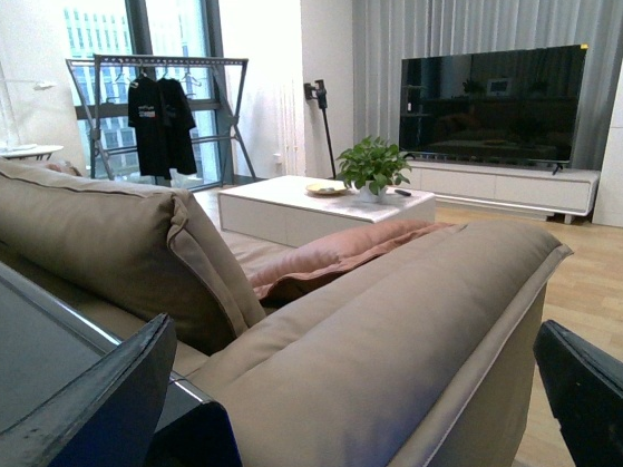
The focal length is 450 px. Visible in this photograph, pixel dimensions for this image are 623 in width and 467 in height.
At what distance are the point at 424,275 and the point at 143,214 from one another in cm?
44.0

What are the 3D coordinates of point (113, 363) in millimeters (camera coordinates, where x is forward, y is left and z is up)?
(78, 36, -23)

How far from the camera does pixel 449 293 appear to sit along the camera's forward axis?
684mm

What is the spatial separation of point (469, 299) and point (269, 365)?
35.8 centimetres

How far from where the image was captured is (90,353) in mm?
318

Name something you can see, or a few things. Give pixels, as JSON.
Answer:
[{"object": "windows", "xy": [108, 42]}]

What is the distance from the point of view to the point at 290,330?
0.613 meters

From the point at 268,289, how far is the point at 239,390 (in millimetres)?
616

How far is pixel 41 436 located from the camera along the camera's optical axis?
62 millimetres

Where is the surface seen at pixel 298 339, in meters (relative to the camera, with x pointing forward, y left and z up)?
(0.586, 0.018, -0.141)

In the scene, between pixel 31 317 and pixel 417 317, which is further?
pixel 417 317

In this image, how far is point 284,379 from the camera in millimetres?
465

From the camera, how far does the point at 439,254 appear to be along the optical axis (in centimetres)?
81.8

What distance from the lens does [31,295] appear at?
41.2 centimetres

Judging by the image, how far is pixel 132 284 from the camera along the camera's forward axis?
649mm

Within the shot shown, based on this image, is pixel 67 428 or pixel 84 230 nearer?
pixel 67 428

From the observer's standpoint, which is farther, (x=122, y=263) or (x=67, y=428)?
(x=122, y=263)
